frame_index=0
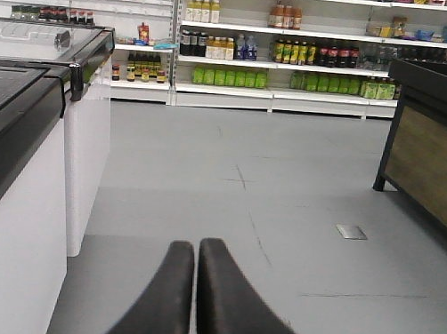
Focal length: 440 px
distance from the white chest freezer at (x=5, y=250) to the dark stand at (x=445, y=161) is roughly 1.94 m
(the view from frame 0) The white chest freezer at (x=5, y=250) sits 0.59 m from the camera.
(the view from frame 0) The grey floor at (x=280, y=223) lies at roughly 2.10 m from the camera.
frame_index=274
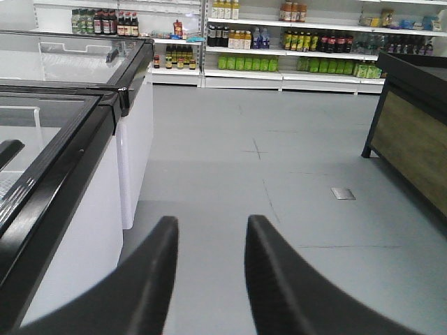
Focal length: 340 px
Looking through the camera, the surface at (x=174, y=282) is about 0.10 m away.
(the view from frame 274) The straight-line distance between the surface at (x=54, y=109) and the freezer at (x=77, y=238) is 0.34 m.
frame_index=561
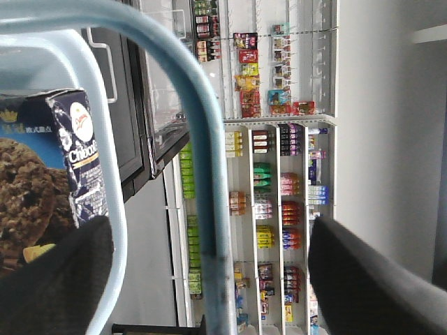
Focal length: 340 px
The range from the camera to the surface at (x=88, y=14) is 0.12 m.
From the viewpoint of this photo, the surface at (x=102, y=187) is 0.22 m away.
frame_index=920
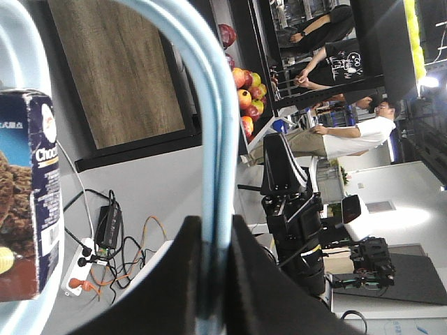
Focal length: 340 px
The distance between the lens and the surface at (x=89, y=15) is 1.24 m.
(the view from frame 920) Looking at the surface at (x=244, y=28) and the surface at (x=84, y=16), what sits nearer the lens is the surface at (x=84, y=16).
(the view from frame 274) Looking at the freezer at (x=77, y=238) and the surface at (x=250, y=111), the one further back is the surface at (x=250, y=111).
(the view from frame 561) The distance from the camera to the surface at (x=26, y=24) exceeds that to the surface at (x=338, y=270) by 0.05 m.
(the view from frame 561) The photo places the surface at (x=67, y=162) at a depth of 0.19 m.
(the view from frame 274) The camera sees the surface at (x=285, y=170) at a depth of 2.29 m.
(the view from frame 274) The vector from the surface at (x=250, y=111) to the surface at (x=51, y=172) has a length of 2.79 m.
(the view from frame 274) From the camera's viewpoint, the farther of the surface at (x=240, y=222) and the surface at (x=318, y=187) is the surface at (x=318, y=187).
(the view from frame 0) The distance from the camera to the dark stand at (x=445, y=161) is 2.04 m.
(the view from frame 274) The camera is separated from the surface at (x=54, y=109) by 0.81 m.
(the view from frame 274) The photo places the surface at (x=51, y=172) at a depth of 0.55 m.
